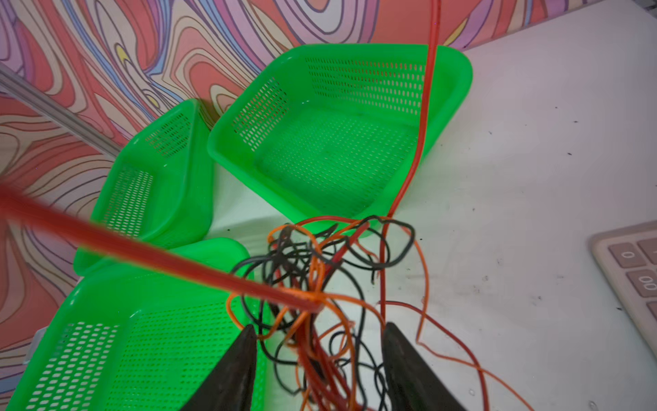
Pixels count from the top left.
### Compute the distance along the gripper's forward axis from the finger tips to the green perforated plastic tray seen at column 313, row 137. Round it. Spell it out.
Thirty-nine centimetres.

